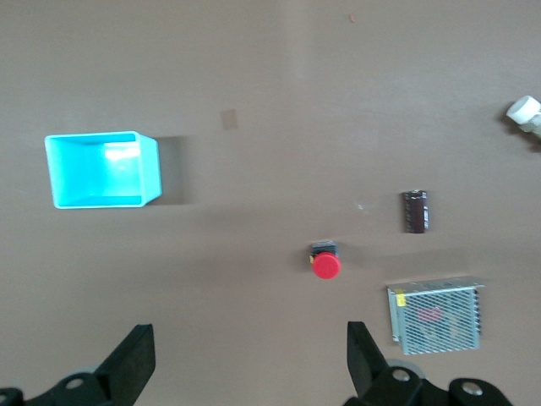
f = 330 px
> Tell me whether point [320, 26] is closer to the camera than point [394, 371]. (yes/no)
no
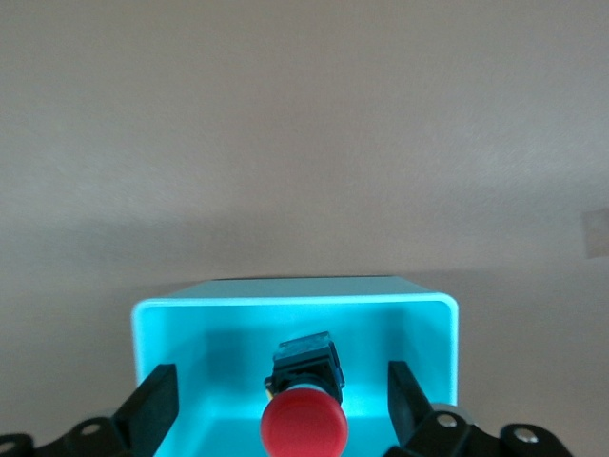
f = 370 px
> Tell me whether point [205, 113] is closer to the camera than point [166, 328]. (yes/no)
no
